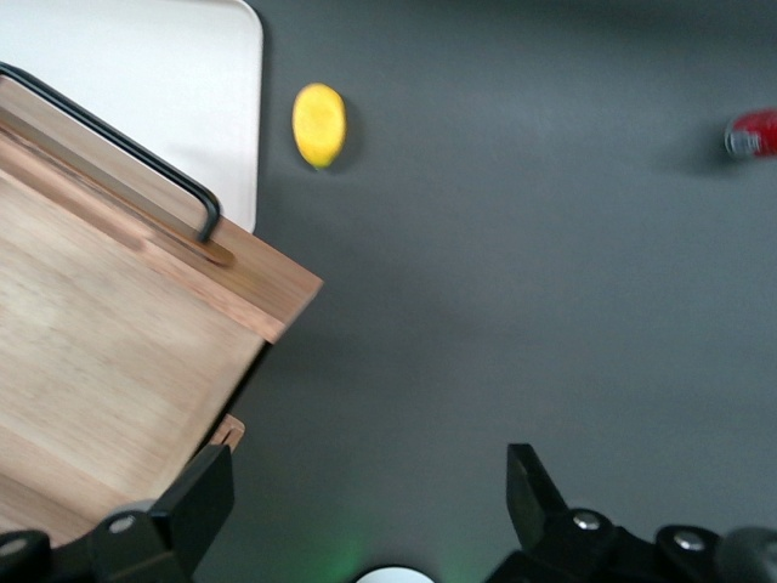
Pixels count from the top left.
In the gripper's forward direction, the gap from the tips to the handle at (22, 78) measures 10.1 centimetres.
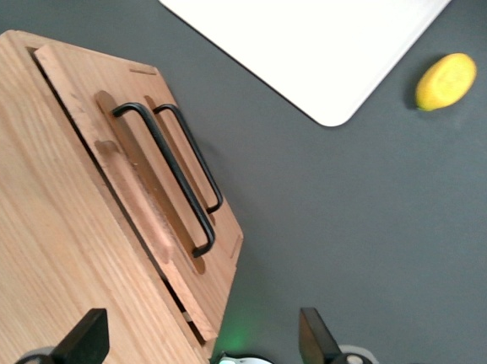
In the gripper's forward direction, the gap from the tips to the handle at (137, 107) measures 16.2 centimetres.
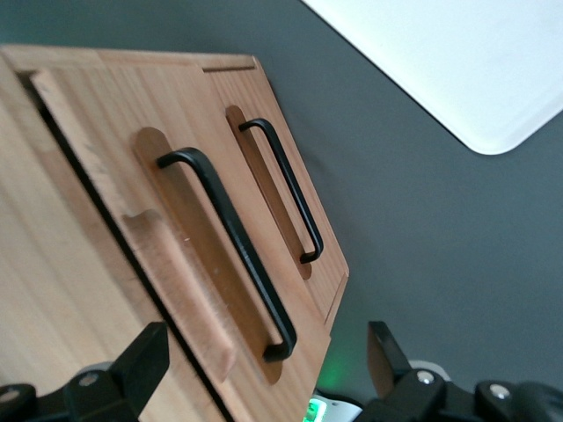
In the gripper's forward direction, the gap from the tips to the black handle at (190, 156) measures 6.4 centimetres.
